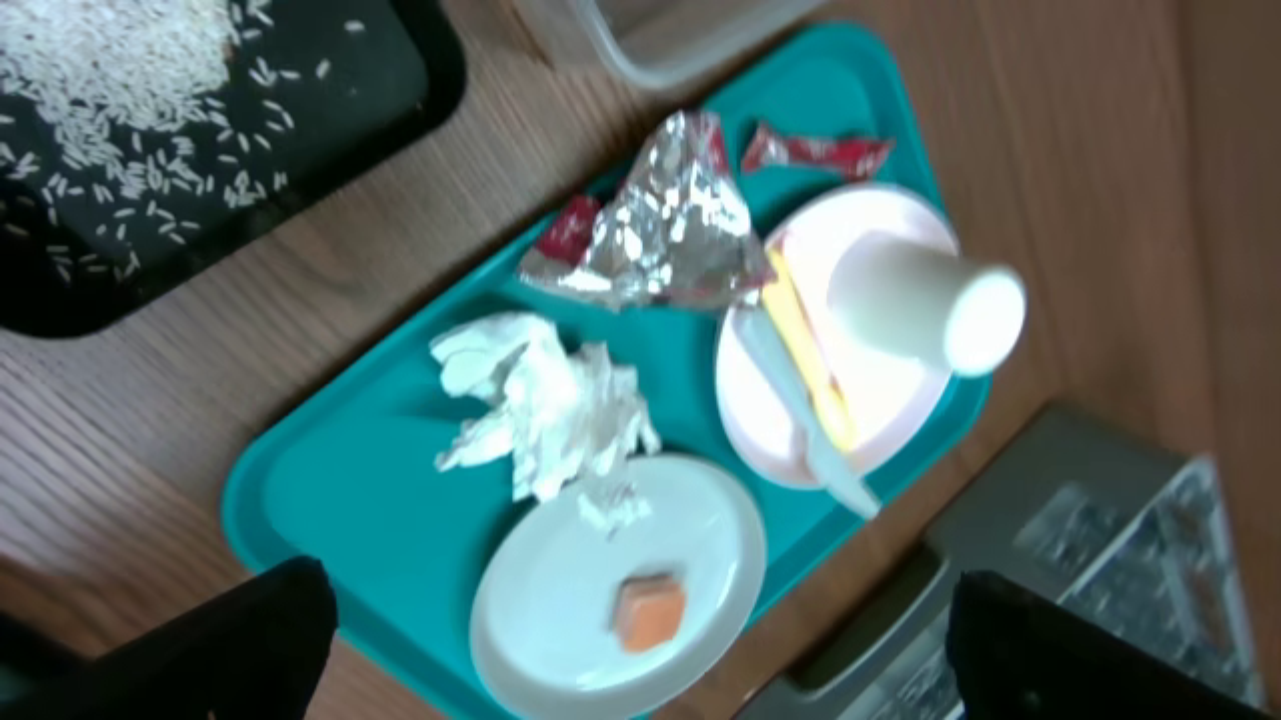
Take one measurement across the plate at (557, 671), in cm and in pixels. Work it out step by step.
Real size ≈ 18.7 cm
Edge pixels: (481, 678), (755, 509)
Apparent size = √((755 − 481)² + (678 − 509)²) = 322 px
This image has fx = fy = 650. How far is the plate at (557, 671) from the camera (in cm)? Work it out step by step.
Distance = focal length × real size ÷ apparent size = 650 × 18.7 ÷ 322 = 37.7 cm
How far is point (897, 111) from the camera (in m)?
0.363
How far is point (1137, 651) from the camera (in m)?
0.068
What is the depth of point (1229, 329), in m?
0.559
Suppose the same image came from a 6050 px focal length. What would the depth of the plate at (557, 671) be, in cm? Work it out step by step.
Distance = focal length × real size ÷ apparent size = 6050 × 18.7 ÷ 322 = 351.4 cm
